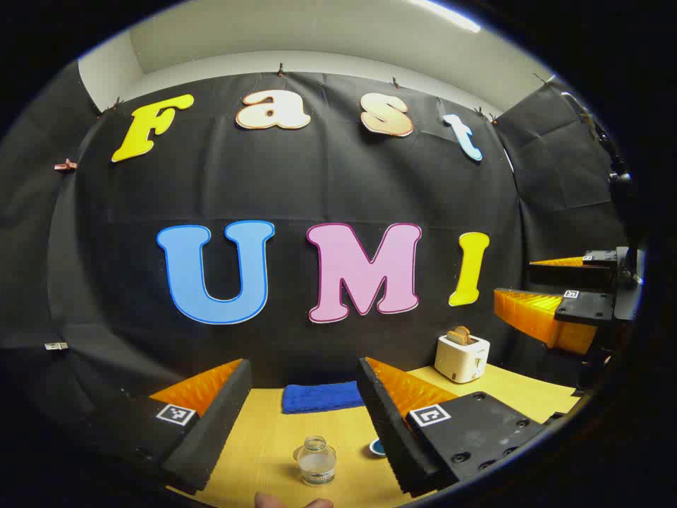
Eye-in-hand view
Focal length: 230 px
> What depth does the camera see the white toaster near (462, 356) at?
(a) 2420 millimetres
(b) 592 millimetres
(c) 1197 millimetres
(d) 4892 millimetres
(b) 592 millimetres
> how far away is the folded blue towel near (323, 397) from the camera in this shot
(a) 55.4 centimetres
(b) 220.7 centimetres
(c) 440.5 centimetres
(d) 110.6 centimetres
(a) 55.4 centimetres
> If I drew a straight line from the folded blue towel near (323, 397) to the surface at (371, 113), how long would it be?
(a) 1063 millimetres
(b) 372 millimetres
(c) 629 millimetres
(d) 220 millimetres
(a) 1063 millimetres
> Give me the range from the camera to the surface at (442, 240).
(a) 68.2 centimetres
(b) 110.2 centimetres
(a) 68.2 centimetres
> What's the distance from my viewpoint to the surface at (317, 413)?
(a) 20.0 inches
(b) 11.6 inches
(a) 20.0 inches
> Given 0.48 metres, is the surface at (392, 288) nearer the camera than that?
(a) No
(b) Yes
(a) No
